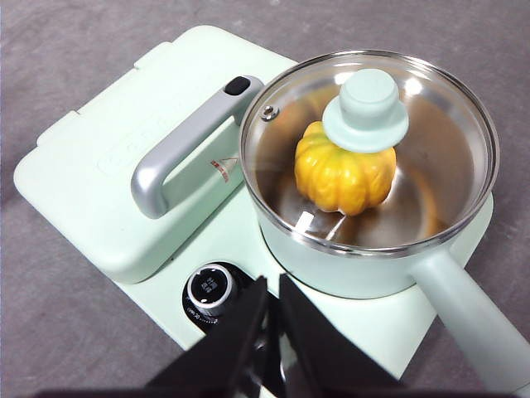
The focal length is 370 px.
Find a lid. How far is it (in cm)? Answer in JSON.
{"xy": [448, 151], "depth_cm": 25.2}
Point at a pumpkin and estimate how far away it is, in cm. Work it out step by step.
Location: (344, 182)
Edges: (294, 156), (389, 190)
Size in pixels = sqrt((389 - 294)^2 + (190 - 156)^2) = 101 px
Actual size ≈ 7.7 cm
Distance from the camera = focal length * actual size / size in pixels = 370 * 7.7 / 101 = 28.2 cm
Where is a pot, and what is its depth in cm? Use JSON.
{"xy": [370, 254], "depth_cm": 20.0}
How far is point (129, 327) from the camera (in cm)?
33.4
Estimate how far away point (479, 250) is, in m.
0.34
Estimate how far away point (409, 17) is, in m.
0.52
